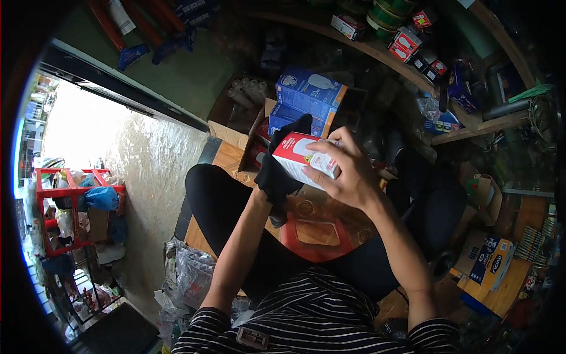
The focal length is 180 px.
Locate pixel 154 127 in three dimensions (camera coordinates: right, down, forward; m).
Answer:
(-1.044, -0.407, 1.031)

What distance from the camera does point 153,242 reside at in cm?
105.8

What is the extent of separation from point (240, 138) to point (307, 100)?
15.08 inches

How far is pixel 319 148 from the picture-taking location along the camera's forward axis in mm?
285

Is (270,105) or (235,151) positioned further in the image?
(235,151)

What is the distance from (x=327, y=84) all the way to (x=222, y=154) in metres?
0.720

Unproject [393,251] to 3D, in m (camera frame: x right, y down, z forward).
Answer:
(0.187, 0.130, 0.283)

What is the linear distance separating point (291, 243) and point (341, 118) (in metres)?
0.455

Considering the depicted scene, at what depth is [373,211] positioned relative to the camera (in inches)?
10.95

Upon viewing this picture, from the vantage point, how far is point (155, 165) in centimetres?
102.7

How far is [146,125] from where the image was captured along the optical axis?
40.24 inches

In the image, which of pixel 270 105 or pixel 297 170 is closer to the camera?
pixel 297 170

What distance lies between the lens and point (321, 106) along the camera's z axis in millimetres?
487

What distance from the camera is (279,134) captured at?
0.353 m

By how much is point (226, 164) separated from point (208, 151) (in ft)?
0.459

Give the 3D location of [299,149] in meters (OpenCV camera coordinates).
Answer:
(0.012, -0.057, 0.317)

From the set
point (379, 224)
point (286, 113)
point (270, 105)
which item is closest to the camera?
point (379, 224)

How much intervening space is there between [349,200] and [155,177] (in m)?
1.296

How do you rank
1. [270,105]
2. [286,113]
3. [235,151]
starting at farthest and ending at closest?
[235,151]
[270,105]
[286,113]

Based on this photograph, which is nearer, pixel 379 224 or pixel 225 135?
pixel 379 224

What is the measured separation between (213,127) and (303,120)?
1.807ft

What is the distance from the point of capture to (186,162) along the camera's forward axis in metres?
1.017

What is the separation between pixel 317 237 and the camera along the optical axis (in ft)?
3.177
